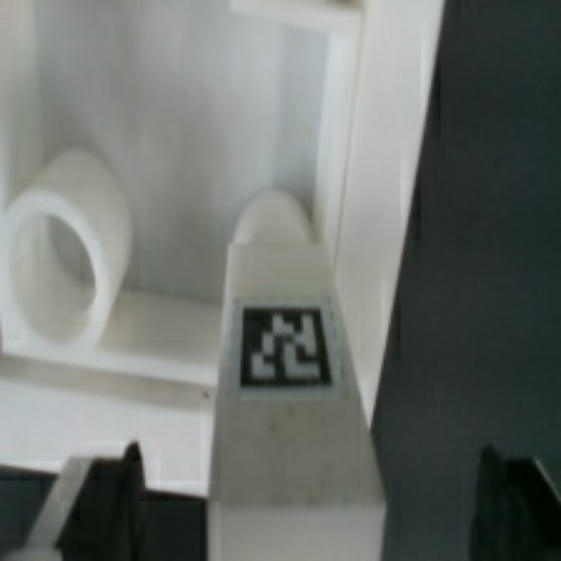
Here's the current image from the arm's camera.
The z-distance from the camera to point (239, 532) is 6.6 centimetres.
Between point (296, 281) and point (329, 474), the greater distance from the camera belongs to point (296, 281).
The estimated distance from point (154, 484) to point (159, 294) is 3.9 centimetres.
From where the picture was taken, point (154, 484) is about 13.9 centimetres away.
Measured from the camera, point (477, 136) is 14.7 centimetres away.
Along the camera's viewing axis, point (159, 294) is 15.1 centimetres out.
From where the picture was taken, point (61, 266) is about 14.3 centimetres away.
